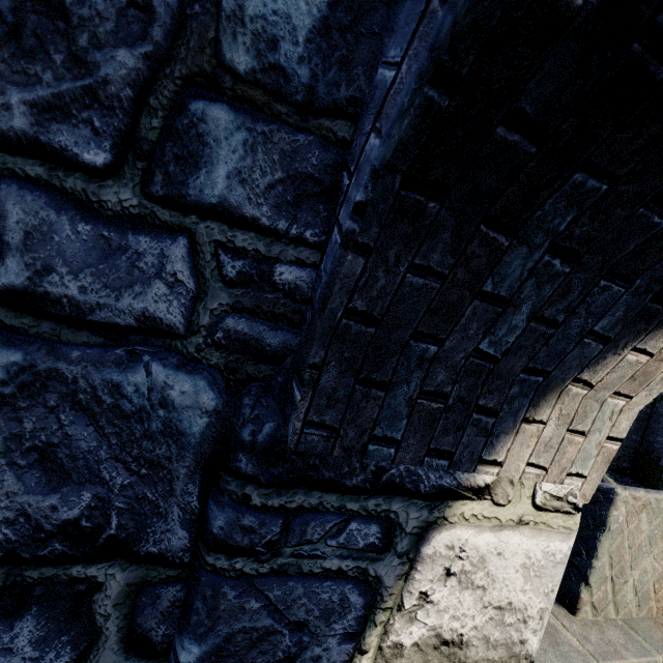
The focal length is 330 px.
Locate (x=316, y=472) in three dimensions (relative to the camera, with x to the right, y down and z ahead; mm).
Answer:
(-44, 411, 964)

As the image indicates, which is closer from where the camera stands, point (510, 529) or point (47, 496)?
point (47, 496)

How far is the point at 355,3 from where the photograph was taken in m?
0.87

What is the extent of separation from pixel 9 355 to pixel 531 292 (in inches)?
51.1

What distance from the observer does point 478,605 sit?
122cm

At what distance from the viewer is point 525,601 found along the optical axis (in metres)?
1.28

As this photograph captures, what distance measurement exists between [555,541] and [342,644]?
0.88 metres

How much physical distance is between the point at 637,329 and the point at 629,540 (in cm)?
236

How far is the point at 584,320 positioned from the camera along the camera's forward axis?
0.96 meters

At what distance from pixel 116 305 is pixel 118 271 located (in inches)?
3.2

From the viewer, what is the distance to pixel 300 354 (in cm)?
89

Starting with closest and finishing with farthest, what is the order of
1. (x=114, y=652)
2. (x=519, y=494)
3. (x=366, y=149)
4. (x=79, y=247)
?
(x=366, y=149) < (x=79, y=247) < (x=114, y=652) < (x=519, y=494)

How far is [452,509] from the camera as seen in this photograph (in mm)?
1120

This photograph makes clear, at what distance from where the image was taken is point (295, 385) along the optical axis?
2.95 feet

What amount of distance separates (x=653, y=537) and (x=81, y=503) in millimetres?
3574

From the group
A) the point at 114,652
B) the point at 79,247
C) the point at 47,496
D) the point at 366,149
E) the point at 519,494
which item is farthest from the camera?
the point at 519,494

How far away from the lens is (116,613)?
94 centimetres

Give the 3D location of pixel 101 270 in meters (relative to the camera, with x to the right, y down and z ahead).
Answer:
(-0.56, -0.15, 0.81)

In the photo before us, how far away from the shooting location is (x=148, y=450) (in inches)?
35.4

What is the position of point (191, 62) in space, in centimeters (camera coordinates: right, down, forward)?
(-34, -65, 80)

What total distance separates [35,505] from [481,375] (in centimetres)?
126

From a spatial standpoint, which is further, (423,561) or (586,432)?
(586,432)

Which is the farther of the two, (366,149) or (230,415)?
(230,415)
